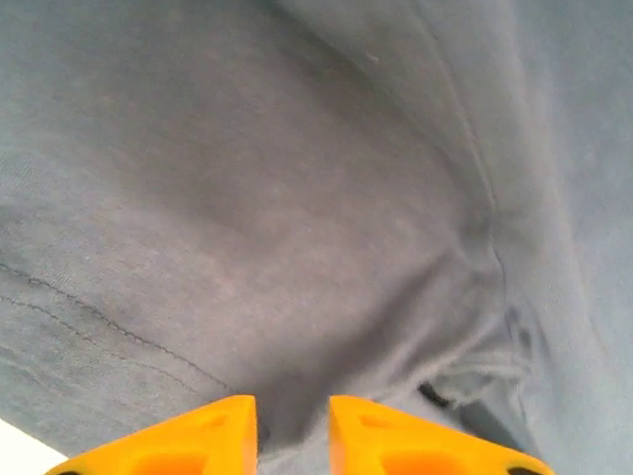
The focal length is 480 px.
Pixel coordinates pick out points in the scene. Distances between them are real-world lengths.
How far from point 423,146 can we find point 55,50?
0.086m

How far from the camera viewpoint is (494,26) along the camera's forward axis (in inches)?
4.13

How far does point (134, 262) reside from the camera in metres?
0.122

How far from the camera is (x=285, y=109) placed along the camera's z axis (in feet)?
0.369

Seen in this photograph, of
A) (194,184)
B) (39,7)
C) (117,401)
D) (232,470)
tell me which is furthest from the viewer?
(117,401)

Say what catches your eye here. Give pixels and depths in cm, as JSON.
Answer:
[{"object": "t-shirt", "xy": [271, 188], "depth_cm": 12.1}]

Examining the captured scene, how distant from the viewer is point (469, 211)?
0.427 ft

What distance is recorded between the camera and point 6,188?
10.7 cm

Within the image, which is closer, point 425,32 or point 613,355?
point 425,32

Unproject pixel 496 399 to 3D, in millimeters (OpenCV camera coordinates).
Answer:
(55, 50, 151)

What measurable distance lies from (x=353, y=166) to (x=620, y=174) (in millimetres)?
72

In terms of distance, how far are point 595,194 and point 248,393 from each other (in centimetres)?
11.4

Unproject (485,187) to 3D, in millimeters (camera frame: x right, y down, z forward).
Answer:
(43, -13, 124)

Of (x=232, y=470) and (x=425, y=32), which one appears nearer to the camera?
(x=232, y=470)

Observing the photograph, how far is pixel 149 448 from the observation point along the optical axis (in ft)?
0.224

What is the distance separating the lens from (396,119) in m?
0.118

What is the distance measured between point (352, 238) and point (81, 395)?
0.300ft

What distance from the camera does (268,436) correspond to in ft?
0.491
